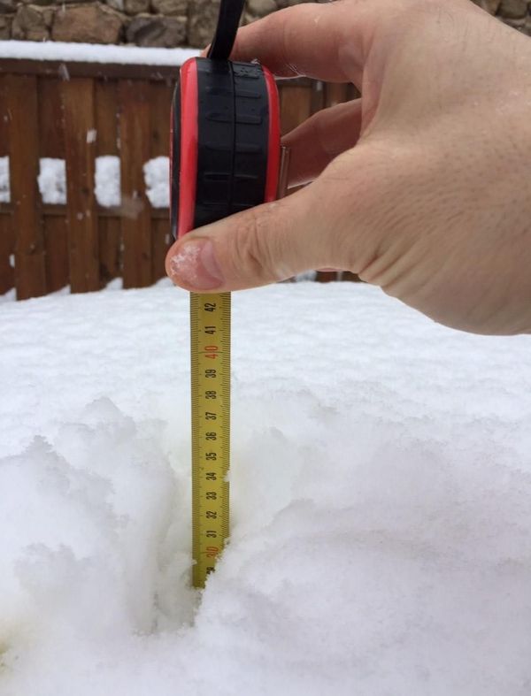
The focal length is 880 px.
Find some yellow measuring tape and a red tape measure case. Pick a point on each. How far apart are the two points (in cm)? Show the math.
Yellow measuring tape: at (209, 431), depth ≈ 42.2 cm
Red tape measure case: at (223, 141), depth ≈ 36.5 cm
Gap across the image ≈ 12.6 cm
Depth gap = 42.2 - 36.5 = 5.7 cm
Total distance = √(gap across the image² + depth gap²) = √(12.6² + 5.7²) = 13.8 cm
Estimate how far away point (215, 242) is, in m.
0.379
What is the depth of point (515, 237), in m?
0.342
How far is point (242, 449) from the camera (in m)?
0.462
